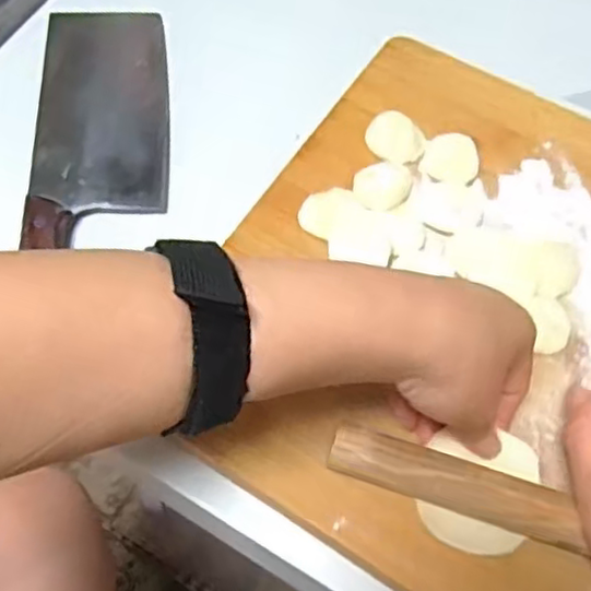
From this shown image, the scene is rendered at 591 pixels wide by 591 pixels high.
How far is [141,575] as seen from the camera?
106.9 centimetres

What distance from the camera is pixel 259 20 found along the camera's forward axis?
601 mm

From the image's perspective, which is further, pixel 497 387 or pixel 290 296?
pixel 497 387

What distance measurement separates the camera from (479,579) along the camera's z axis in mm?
354

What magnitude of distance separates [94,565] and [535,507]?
402mm

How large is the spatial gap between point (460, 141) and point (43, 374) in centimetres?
34.0

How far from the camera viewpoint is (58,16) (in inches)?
21.28

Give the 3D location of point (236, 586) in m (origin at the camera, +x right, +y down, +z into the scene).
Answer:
(-0.092, 0.446, 1.090)

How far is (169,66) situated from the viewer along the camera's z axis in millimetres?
538

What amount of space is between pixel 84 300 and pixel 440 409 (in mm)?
157

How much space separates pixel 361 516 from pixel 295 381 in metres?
0.130

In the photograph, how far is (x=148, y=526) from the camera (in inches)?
43.11

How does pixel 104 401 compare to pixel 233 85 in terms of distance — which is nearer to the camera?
pixel 104 401

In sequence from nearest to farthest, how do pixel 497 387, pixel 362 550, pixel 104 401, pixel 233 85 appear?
pixel 104 401
pixel 497 387
pixel 362 550
pixel 233 85

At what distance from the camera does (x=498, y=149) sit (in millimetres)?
486

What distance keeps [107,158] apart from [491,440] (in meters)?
0.298

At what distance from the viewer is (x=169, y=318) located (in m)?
0.229

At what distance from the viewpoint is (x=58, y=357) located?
208 millimetres

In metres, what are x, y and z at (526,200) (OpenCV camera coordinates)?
(0.134, -0.055, 0.468)

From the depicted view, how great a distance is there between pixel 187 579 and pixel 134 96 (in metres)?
0.808

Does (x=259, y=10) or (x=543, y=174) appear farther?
(x=259, y=10)

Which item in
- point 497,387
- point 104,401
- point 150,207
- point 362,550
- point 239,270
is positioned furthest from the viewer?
point 150,207

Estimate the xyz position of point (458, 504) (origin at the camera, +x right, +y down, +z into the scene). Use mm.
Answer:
(74, 99, 351)
